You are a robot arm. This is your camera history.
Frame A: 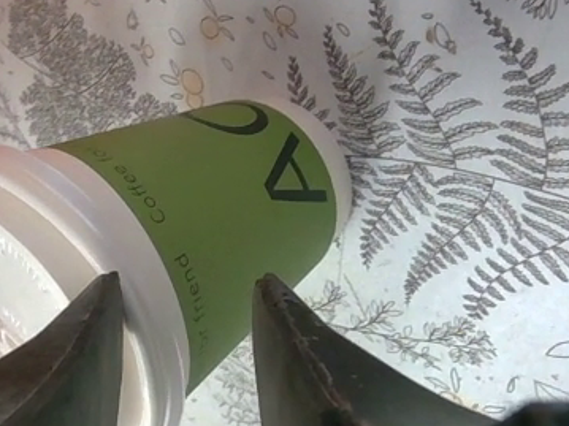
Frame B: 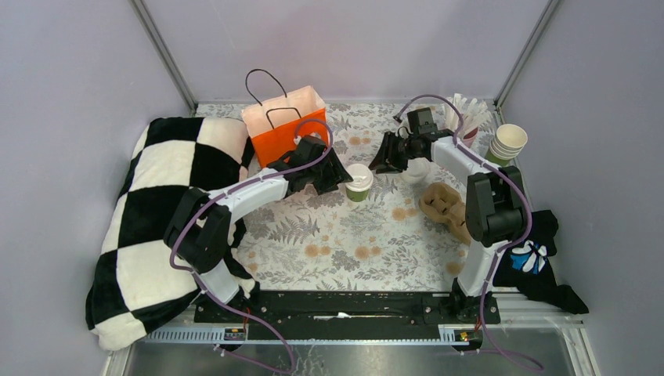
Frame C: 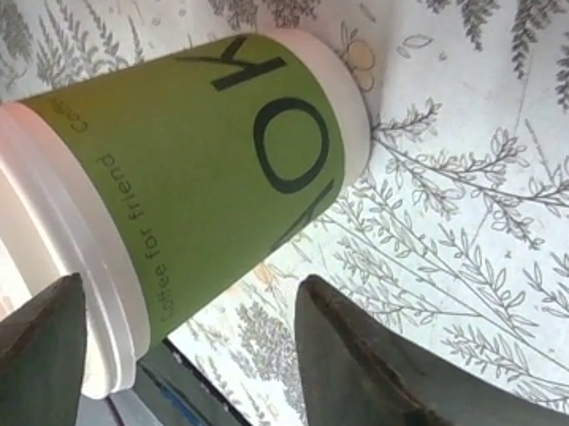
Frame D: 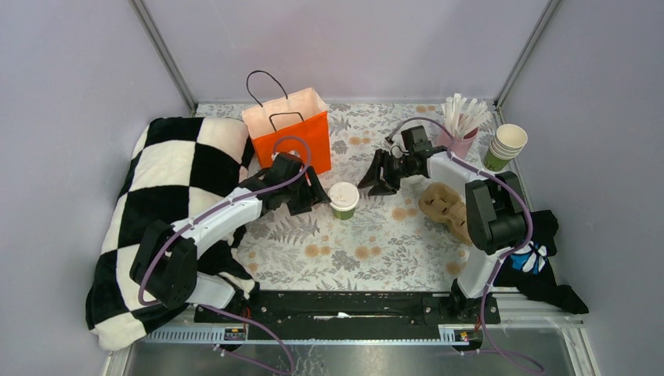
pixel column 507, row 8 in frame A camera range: 19 cm
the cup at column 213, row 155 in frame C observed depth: 18 cm
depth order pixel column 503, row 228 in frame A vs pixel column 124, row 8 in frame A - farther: pixel column 124, row 8 in frame A
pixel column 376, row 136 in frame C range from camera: 22 cm
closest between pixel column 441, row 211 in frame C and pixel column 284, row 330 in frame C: pixel column 441, row 211 in frame C
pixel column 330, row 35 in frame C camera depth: 22 cm
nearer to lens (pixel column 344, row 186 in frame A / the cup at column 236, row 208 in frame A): the cup at column 236, row 208 in frame A
